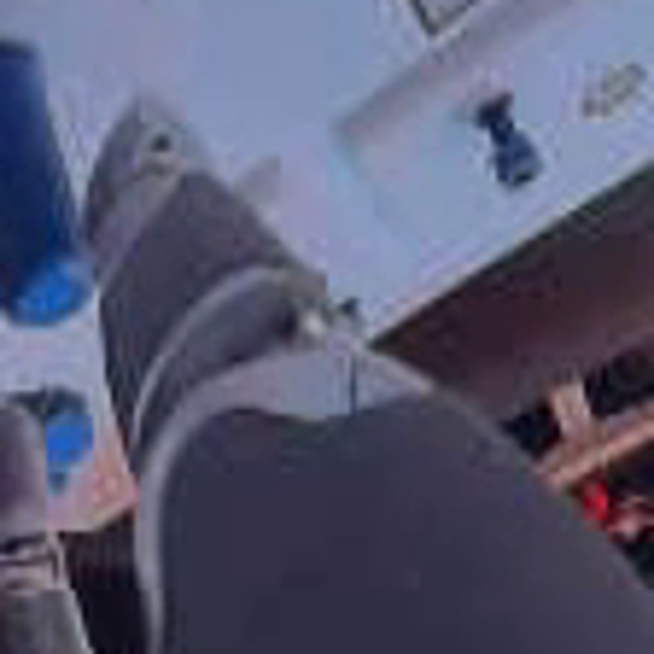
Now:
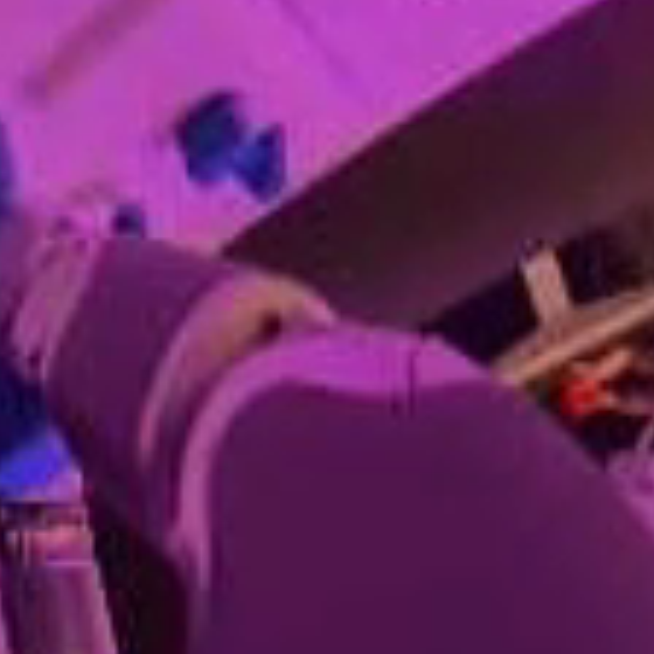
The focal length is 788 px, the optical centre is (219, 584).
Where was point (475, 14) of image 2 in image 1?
[536, 195]
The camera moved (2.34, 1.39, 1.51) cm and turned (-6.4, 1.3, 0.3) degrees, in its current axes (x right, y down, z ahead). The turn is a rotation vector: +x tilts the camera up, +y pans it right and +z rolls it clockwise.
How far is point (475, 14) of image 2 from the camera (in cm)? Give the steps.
Match in image 1: (536, 195)
Lens distortion: too large to triangulate
Estimated depth ≈ 24.7 cm
